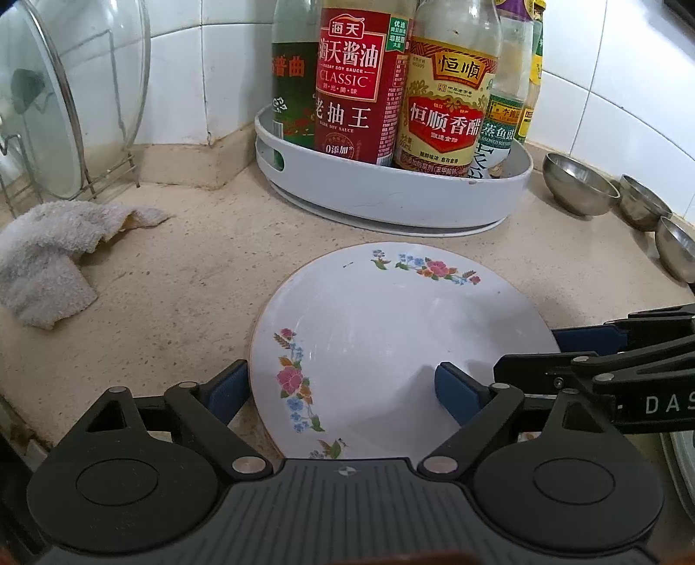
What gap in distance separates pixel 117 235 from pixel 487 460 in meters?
0.303

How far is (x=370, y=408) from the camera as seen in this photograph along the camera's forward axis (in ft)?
0.463

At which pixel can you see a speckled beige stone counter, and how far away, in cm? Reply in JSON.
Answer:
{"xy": [183, 278], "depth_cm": 20.1}

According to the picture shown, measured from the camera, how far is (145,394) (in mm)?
141

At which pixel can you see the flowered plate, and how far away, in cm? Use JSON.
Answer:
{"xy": [391, 330], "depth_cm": 17.2}

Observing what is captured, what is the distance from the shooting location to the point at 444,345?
0.169 meters

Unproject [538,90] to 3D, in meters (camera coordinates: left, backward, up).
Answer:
(-0.254, -0.308, 0.269)

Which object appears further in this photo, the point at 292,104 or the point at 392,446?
the point at 292,104

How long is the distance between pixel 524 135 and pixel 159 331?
46.7cm

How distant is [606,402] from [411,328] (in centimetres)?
11.4

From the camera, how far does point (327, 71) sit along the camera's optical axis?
17.6cm

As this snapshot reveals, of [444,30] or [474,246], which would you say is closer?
[444,30]

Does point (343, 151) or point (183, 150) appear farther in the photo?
point (183, 150)

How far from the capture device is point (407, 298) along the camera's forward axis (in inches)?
7.36

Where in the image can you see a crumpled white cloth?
(57, 252)

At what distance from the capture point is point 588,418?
68 mm

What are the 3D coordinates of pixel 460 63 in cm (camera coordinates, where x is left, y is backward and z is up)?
(-7.1, -15.6, 14.4)

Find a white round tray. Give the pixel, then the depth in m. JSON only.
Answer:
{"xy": [391, 196], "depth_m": 0.222}

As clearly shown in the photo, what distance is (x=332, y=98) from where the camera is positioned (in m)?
0.187

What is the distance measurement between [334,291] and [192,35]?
267 mm

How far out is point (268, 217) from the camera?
25.8cm
